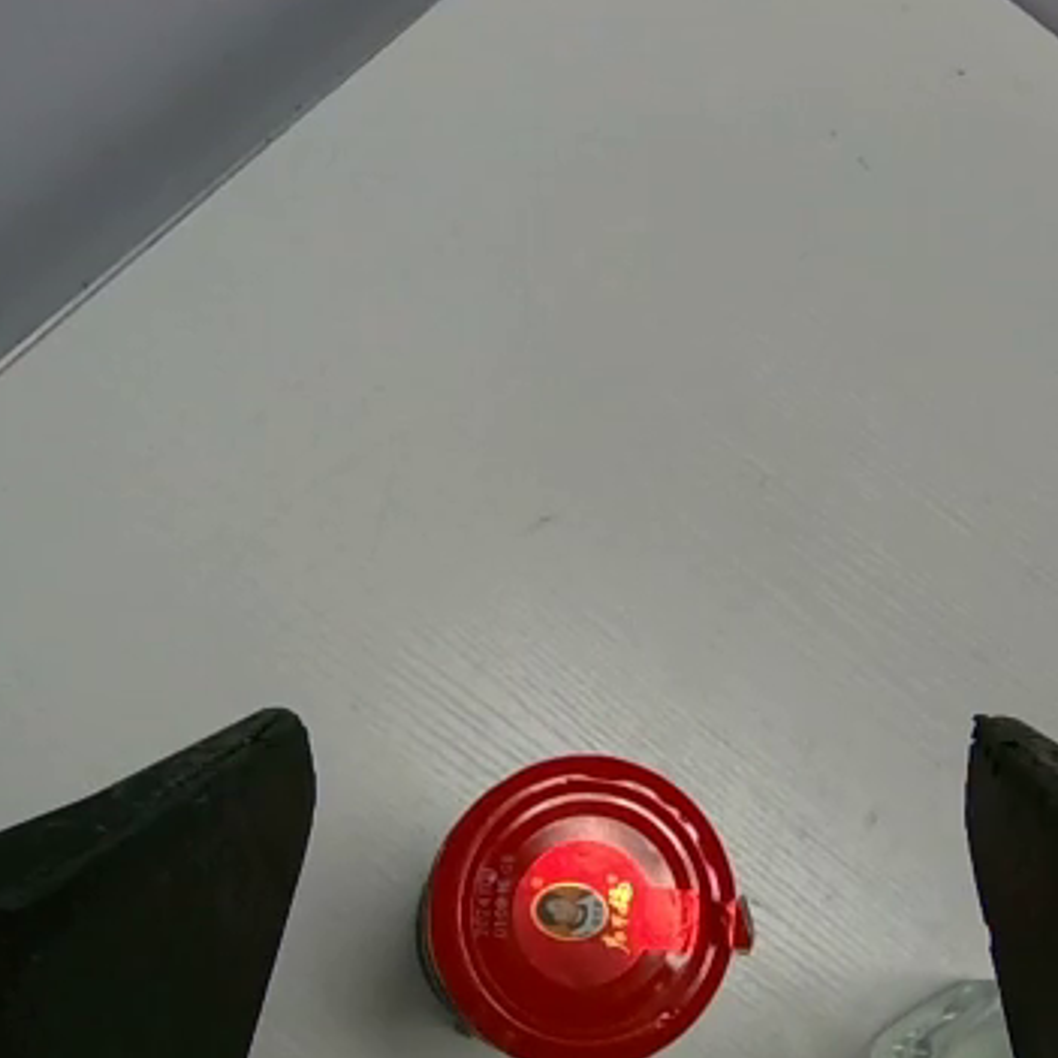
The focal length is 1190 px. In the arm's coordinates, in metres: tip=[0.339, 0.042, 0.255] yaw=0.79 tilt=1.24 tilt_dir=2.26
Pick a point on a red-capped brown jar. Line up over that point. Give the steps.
Red-capped brown jar: pixel (583, 923)
Spot straight below the gripper: (514, 852)
Error right in the picture ≈ 0.014 m
Error up in the picture ≈ -0.014 m
Picture right, in the arm's axes = (cos(yaw), sin(yaw)) = (cos(0.79), sin(0.79)) = (0.704, 0.710)
Picture up, in the arm's axes = (-sin(yaw), cos(yaw)) = (-0.710, 0.704)
Move = error right · picture right + error up · picture up = 0.014 · (0.704, 0.710) + (-0.014) · (-0.710, 0.704) = (0.020, 0.000) m
New position = tip + move = (0.339, 0.042) + (0.020, 0.000) = (0.359, 0.042) m
Distance to move = √(0.020² + 0.000²) = 0.02000 m
Already lined up (within 0.02 m)? 0.02000 ≥ 0.02, so no
